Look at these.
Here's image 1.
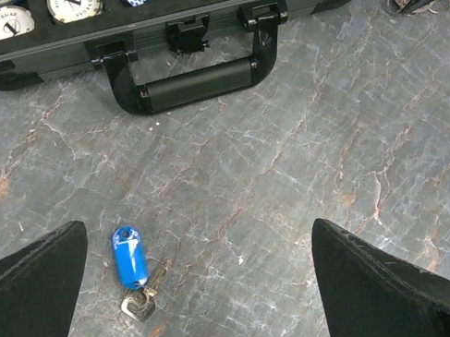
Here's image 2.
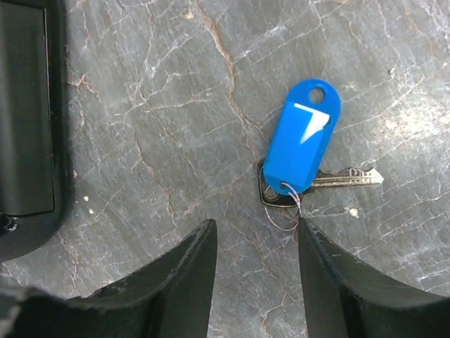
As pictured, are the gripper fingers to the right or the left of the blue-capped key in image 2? left
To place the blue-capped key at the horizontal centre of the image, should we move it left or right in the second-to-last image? right
